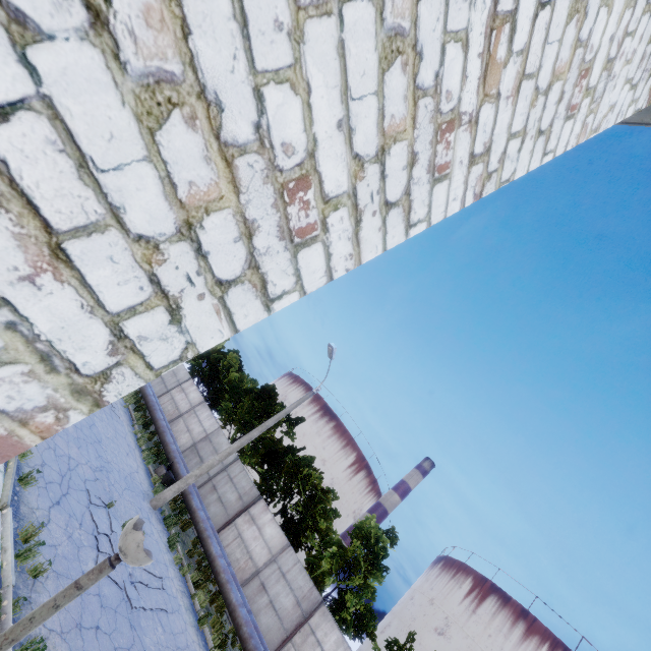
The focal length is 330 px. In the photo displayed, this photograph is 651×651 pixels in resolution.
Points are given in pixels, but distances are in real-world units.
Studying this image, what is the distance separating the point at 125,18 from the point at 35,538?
922cm

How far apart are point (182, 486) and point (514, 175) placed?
1605cm

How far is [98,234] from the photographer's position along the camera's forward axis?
1342mm

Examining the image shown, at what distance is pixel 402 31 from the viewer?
173cm

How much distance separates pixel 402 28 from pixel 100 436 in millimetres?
15634

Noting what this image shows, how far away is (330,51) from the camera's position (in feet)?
5.11

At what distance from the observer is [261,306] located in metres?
2.04

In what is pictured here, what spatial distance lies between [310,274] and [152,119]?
1154 mm

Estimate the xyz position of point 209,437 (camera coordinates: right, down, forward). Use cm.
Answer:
(-763, 736, 2131)

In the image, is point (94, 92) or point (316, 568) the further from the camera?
point (316, 568)

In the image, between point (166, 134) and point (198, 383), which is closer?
point (166, 134)

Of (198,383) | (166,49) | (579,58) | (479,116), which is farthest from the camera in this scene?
(198,383)

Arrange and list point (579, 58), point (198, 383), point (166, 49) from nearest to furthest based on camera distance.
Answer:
point (166, 49) → point (579, 58) → point (198, 383)

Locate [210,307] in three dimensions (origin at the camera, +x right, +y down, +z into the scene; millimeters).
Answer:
(-644, -99, 1816)

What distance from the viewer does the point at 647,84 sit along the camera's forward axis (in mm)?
4078

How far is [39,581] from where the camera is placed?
605 centimetres

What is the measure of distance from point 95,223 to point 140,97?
1.68ft

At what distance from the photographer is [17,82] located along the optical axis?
103 centimetres

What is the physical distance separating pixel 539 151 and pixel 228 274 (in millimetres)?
3345

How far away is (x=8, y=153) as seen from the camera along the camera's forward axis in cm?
108

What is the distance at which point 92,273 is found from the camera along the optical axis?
139 cm

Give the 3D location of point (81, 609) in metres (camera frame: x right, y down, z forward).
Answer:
(-4.97, 5.80, 6.64)
